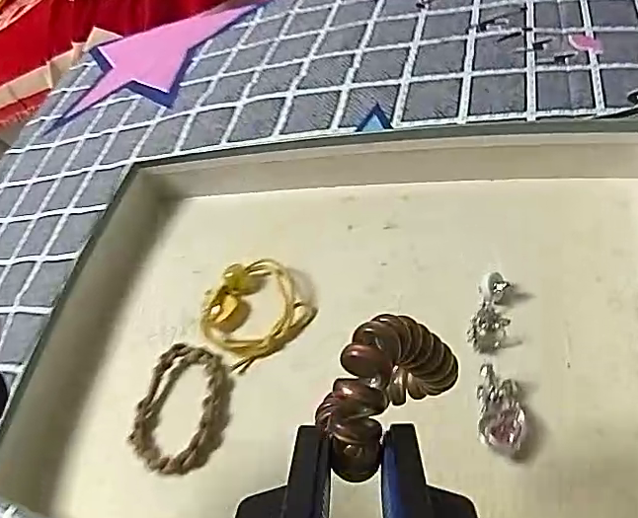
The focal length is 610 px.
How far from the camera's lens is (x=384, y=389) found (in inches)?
5.00

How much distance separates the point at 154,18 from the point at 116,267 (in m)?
0.799

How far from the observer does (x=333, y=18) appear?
0.464 metres

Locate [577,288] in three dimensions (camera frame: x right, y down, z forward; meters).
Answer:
(0.109, 0.012, 0.240)

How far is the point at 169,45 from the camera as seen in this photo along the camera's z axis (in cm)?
54.3

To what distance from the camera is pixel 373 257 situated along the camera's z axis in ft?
0.943

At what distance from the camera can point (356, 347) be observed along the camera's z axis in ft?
0.428

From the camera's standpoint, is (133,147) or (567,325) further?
(133,147)

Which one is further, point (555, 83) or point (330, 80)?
point (330, 80)

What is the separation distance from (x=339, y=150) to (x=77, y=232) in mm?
204

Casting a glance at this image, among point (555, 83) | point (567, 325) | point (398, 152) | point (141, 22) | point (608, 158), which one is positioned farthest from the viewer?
point (141, 22)

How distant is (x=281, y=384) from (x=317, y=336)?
2.7 cm

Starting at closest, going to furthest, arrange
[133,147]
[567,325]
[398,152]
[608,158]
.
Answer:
[567,325], [608,158], [398,152], [133,147]

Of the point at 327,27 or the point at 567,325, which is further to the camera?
the point at 327,27

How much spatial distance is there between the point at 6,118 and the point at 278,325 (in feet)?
4.422

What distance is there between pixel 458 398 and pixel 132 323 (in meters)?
0.181

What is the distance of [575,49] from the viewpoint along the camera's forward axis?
13.42 inches

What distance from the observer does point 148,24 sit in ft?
3.303

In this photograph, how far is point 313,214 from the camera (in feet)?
1.054

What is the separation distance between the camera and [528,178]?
28.5 centimetres

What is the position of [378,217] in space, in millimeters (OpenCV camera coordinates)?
(30, -21, 304)

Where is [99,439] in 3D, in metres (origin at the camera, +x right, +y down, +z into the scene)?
(-0.110, 0.088, 0.279)

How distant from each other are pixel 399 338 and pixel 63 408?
23.0 cm
